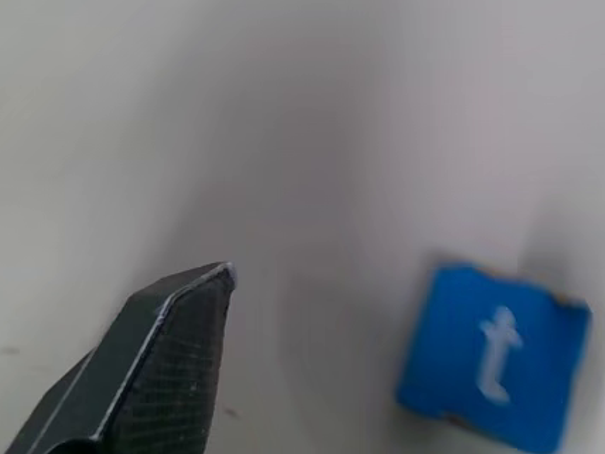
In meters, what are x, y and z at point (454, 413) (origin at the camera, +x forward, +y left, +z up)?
(0.102, -0.028, -0.035)

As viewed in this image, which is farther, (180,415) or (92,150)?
(92,150)

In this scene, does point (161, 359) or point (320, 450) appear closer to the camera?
point (161, 359)

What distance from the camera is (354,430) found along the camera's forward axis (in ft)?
0.34

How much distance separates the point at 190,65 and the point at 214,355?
7.5 centimetres

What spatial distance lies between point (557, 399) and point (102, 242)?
0.10m

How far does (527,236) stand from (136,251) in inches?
3.31

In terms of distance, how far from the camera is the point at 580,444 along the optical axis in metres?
0.10

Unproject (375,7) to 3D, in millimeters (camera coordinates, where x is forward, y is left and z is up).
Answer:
(143, -19, 56)

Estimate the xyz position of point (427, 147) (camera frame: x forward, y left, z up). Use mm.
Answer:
(129, -29, 18)

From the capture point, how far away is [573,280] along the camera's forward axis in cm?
11.5

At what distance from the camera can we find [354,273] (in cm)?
11.7

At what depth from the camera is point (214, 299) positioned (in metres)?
0.09

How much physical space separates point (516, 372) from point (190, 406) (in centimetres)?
6.1

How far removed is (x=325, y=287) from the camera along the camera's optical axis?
11.6 centimetres

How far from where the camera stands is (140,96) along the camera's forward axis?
0.13 metres

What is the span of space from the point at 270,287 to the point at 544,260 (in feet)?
0.19

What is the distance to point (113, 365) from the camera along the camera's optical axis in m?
0.07

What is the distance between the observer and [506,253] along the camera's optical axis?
11.8cm

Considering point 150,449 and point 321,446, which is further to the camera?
point 321,446

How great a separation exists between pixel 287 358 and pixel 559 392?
0.170 feet
